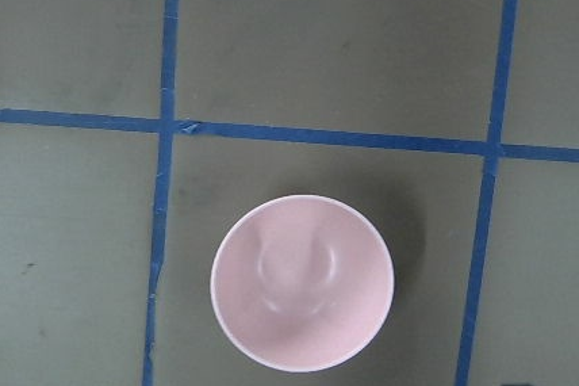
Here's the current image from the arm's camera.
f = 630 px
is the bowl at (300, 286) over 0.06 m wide Yep.
